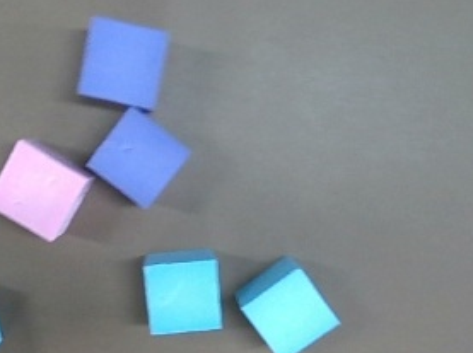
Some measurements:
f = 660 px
(1) Suppose a robot labels objects in order along a horizontal pass, and the purple block at (137, 159) gets a later label than the pink block at (38, 190). Did it start at the left or right?
Solution: Left
(2) After rotating this photo by 180 degrees, is the purple block at (137, 159) to the left or right of the pink block at (38, 190)?
Solution: Left
